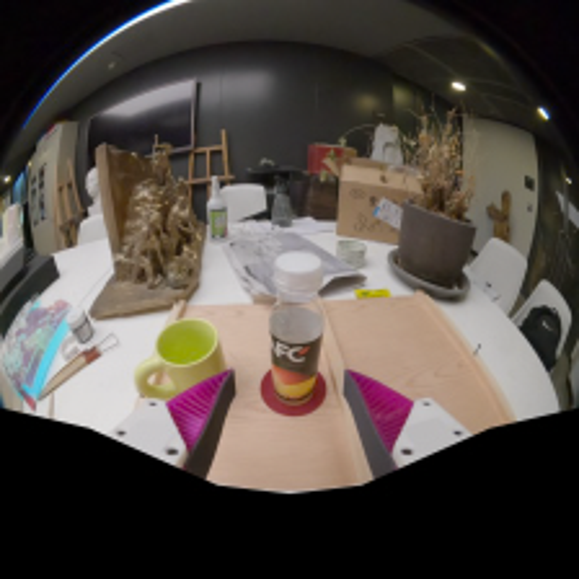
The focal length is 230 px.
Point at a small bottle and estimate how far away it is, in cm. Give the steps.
Position in the image: (295, 321)
Endpoints: (270, 328), (321, 328)
Span in pixels = 321 - 270 = 51 px
True span ≈ 4.5 cm
Distance from the camera = focal length × true span / span in pixels = 230 × 4.5 / 51 = 20.3 cm
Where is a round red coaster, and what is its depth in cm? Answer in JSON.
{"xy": [267, 394], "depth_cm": 27.8}
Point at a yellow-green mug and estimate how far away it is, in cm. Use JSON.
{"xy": [187, 350], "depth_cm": 27.2}
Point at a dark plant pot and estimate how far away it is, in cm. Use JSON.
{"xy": [435, 249], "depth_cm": 45.2}
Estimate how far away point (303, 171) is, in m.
2.06
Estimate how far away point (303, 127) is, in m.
1.92
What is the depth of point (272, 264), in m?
0.59
